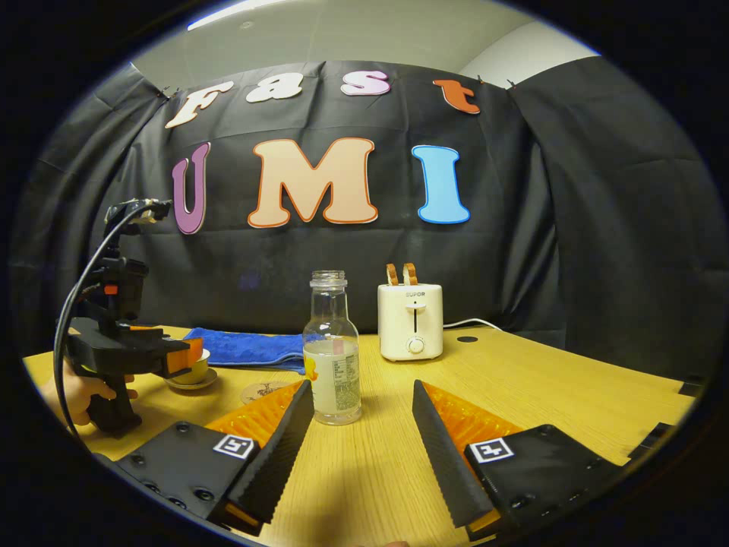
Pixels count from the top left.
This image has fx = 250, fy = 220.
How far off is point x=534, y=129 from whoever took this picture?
approximately 27 in
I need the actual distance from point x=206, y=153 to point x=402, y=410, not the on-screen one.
approximately 33 in
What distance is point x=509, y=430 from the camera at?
approximately 3 in
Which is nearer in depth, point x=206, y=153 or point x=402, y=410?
point x=402, y=410
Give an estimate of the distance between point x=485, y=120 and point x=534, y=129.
approximately 10 in
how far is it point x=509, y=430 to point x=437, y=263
approximately 25 in
